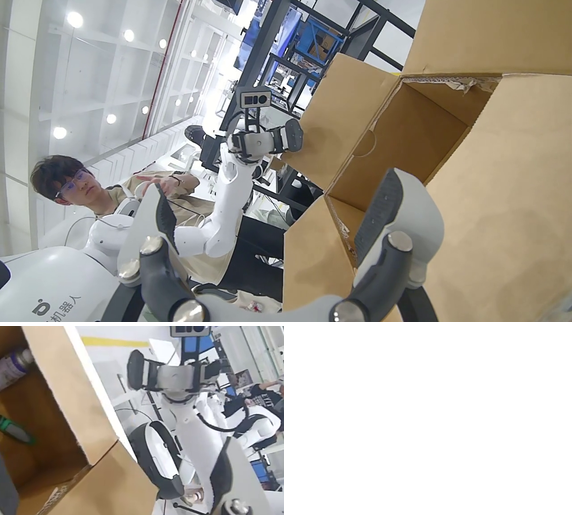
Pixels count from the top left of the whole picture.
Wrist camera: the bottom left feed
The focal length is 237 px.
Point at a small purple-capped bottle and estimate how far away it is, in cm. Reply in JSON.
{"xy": [9, 368], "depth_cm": 38.4}
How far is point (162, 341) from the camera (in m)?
1.95
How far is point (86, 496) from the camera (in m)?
0.29
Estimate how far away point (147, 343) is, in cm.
424.8
